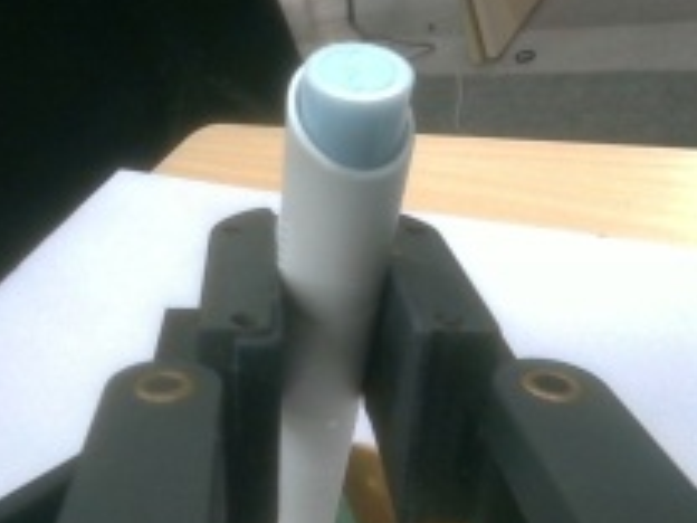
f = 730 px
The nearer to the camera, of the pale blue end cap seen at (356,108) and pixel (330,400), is the pale blue end cap seen at (356,108).
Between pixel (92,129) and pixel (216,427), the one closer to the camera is pixel (216,427).
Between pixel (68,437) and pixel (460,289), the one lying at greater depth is pixel (68,437).
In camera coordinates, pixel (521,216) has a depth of 43.3 cm.
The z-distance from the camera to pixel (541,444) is 6.4 cm.
